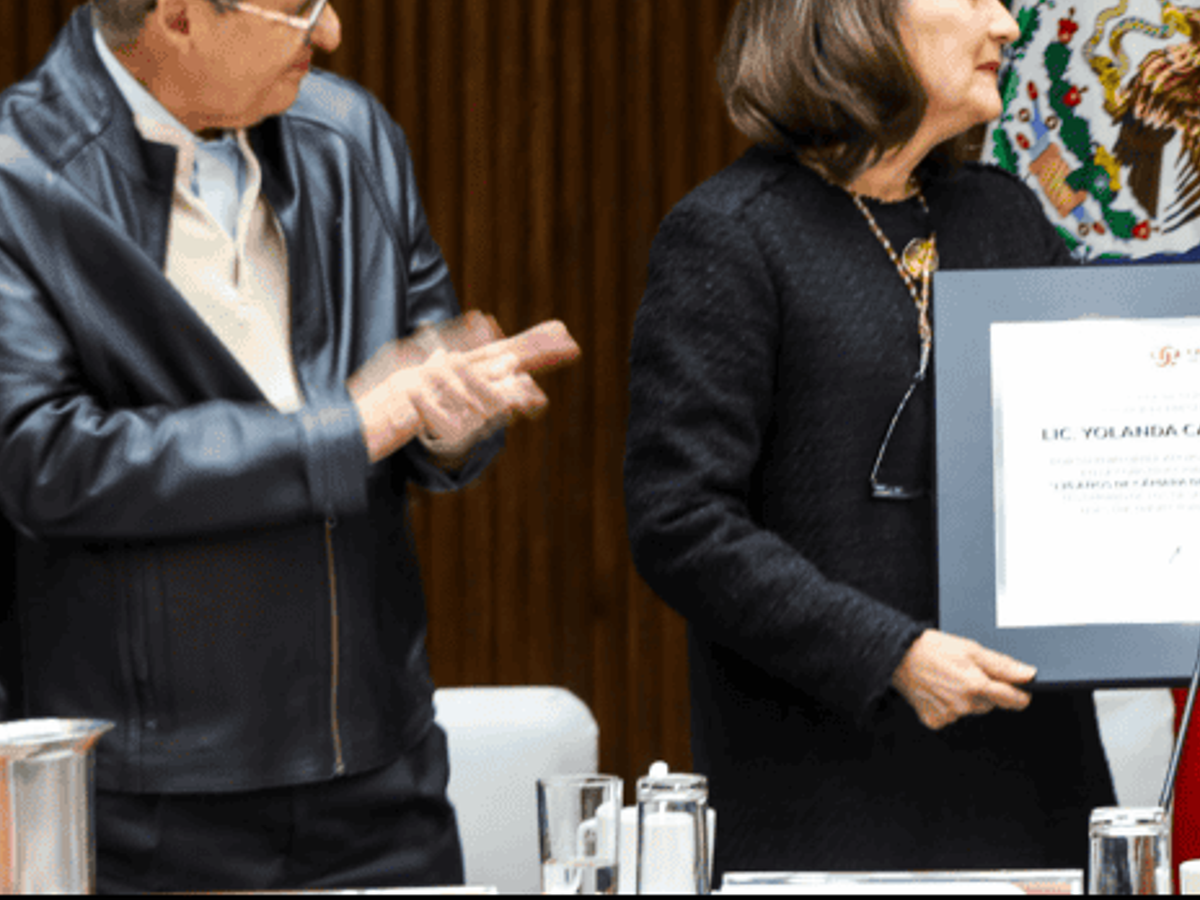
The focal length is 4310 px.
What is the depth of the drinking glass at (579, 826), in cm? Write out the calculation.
Opposite edges: (579, 774), (579, 893)
True size ≈ 10.0 cm
Size in the image = 893 − 774 = 119 px
Distance from the camera = focal length × true size / size in the image = 4310 × 10.0 / 119 = 362.2 cm
